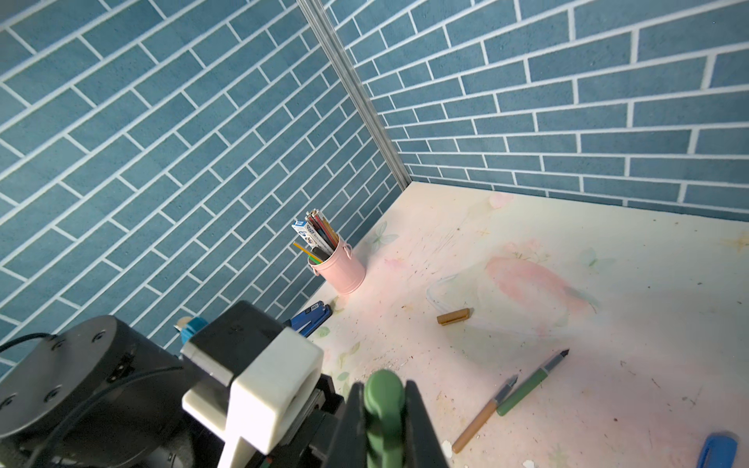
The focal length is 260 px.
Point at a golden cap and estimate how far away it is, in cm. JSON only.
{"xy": [453, 316], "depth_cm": 46.3}
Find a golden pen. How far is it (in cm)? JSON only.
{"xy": [484, 414], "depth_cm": 35.3}
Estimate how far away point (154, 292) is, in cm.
55.8
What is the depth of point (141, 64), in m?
0.473
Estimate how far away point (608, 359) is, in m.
0.331
